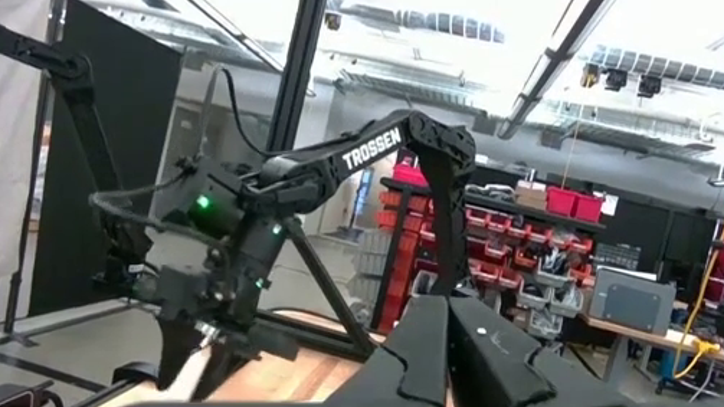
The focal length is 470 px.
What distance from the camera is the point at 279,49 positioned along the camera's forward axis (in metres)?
4.750

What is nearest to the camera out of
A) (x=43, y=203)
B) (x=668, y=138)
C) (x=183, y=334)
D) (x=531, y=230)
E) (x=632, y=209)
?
(x=183, y=334)

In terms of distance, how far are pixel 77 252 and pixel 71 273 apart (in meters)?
0.121

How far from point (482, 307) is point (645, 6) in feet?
12.314

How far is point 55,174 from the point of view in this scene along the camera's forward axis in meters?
2.466

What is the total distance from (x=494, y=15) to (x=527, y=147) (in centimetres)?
148.4

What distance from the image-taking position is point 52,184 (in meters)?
2.458

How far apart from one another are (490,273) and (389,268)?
1.887 ft

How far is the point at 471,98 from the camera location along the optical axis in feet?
15.011

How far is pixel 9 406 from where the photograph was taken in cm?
37.7

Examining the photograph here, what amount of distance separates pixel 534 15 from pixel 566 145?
5.102 ft

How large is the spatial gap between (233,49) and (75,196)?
9.132 feet

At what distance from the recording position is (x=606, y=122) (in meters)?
4.243

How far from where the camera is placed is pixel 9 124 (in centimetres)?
216.9

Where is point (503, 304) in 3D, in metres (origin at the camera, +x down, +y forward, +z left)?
(0.469, 2.104, -0.659)

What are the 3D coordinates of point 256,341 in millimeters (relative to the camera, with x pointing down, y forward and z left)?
(126, 427, 95)

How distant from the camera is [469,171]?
0.676m

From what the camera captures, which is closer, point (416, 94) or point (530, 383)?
point (530, 383)

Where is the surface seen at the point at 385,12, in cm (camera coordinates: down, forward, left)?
(-153.8, 382.5, -19.6)

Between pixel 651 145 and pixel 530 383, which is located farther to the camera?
pixel 651 145

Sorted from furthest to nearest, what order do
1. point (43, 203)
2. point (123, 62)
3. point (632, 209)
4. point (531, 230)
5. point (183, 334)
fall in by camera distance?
1. point (632, 209)
2. point (123, 62)
3. point (43, 203)
4. point (531, 230)
5. point (183, 334)

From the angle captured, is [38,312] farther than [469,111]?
No

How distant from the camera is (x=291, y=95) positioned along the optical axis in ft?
2.544
